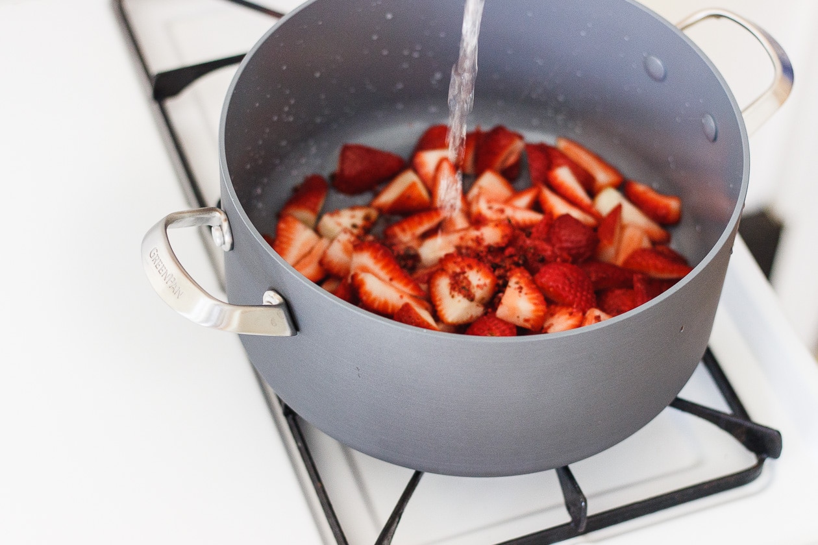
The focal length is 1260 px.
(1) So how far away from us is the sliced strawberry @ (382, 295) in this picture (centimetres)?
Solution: around 54.5 cm
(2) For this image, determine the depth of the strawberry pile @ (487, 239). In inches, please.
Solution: around 23.8 in
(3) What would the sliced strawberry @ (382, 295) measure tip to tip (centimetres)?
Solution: around 3.6 cm
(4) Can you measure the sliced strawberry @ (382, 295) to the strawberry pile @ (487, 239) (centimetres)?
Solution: around 8.1 cm
